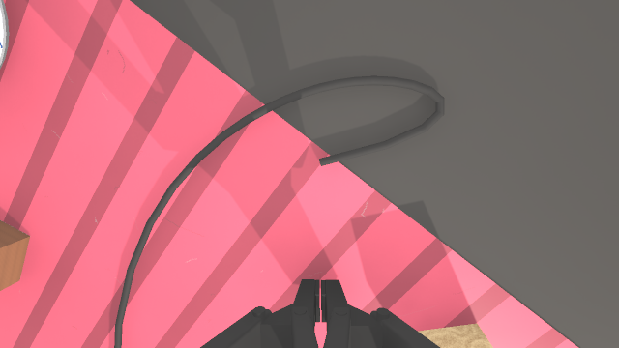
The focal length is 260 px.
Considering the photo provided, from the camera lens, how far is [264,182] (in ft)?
0.387

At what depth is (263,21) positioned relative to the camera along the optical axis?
0.103m

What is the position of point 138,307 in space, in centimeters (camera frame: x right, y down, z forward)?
(-9.5, 7.4, 14.3)

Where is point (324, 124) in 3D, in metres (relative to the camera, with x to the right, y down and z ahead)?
(0.006, -0.021, 0.110)

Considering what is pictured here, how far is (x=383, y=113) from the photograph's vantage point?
0.106 metres

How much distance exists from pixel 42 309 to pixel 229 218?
13.5cm

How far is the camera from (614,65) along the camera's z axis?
9.4 centimetres

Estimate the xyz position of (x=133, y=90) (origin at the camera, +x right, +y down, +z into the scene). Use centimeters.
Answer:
(-7.8, -3.7, 11.4)

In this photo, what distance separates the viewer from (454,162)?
10.8 cm

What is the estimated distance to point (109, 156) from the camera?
12.3 centimetres

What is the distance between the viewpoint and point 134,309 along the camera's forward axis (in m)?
0.144

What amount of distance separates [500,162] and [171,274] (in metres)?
0.164

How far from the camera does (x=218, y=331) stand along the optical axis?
141mm

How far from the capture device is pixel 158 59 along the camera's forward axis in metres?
0.110
